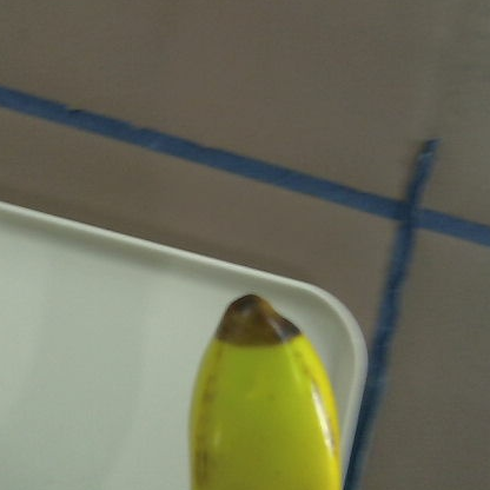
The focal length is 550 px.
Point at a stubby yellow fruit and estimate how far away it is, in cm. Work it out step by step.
Position in the image: (265, 436)
Edges: (192, 404), (333, 404)
Apparent span = 333 - 192 = 141 px
Physical span: about 3.1 cm
Distance from the camera = focal length * physical span / apparent span = 550 * 3.1 / 141 = 12.1 cm
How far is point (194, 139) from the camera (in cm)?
25.5
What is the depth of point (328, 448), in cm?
11.6
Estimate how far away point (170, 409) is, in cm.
24.9
